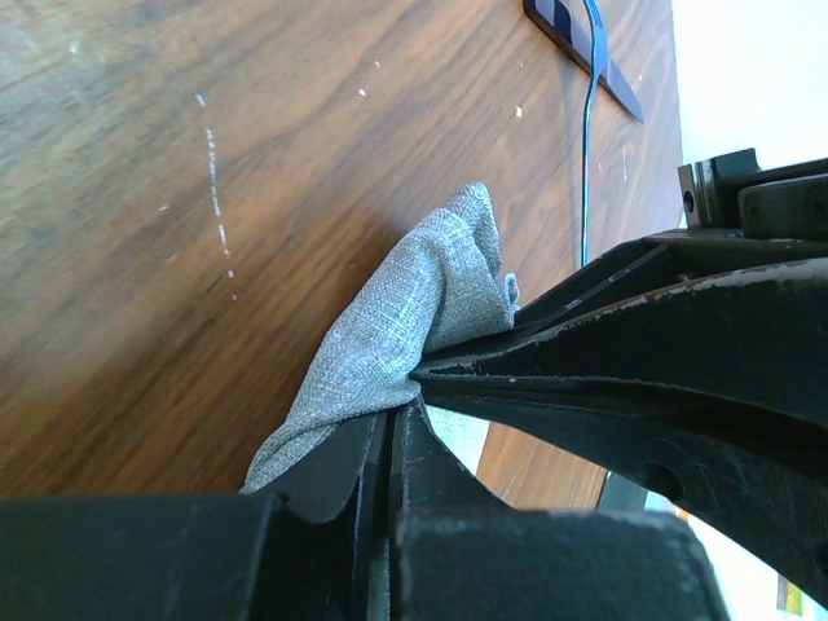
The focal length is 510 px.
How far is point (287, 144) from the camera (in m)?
0.13
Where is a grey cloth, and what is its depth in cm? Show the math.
Position in the image: (435, 294)
Endpoints: (261, 446), (499, 246)
Size in pixels = √((499 - 261)² + (446 - 246)²) = 311 px
Physical size ≈ 8.6 cm
Distance = focal length · physical size / size in pixels = 510 · 8.6 / 311 = 14.1 cm
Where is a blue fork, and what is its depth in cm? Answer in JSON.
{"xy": [597, 25], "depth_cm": 25.0}
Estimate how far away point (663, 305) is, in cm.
8.5
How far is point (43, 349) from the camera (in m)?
0.09
